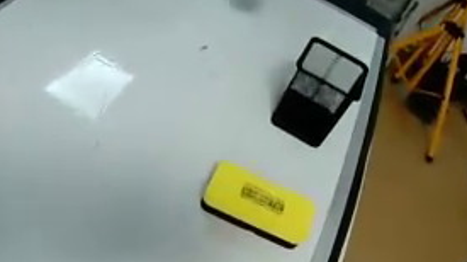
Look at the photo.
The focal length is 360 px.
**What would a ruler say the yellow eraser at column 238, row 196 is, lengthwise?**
Maybe 10.8 cm.

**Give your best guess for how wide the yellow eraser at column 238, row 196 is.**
Something like 5.2 cm.

